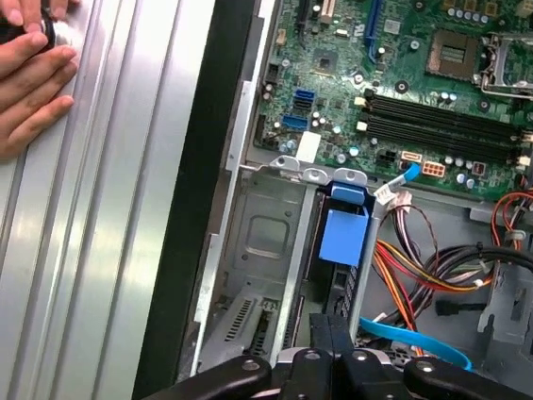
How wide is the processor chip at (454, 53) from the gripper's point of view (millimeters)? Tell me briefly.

Something like 40 millimetres.

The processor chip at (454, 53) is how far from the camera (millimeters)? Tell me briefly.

Somewhere near 326 millimetres.

